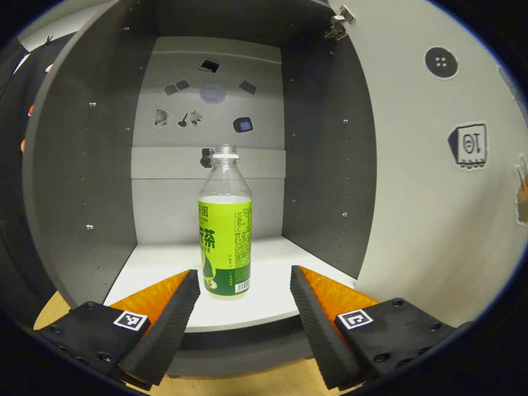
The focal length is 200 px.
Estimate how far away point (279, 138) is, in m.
0.476
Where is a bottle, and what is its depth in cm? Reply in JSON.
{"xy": [224, 195], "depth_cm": 20.6}
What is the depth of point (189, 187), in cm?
41.5
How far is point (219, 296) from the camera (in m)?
0.215
